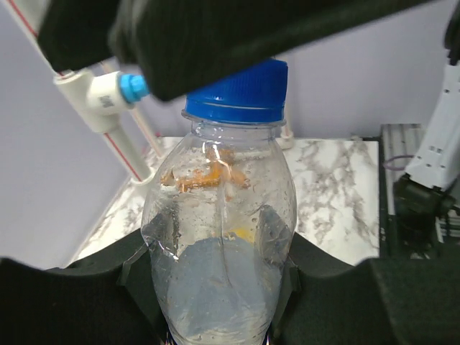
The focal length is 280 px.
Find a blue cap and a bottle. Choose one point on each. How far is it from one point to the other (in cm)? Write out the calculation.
Blue cap: at (249, 96), depth ≈ 7.4 cm
Bottle: at (219, 217), depth ≈ 8.0 cm
Offset in the image plane ≈ 3.3 cm
Depth offset = 8.0 - 7.4 = 0.6 cm
Total distance = √(offset in the image plane² + depth offset²) = √(3.3² + 0.6²) = 3.4 cm
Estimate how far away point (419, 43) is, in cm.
60.5
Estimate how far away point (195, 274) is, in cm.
8.3
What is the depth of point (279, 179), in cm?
8.6
